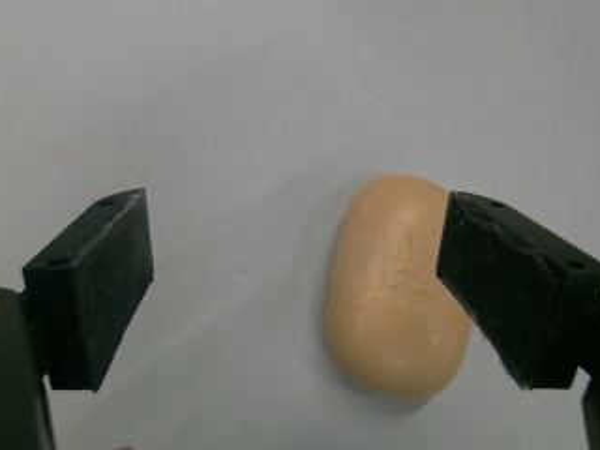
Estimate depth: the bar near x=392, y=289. 0.157 m from the camera.
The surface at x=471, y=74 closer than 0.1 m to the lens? Nope
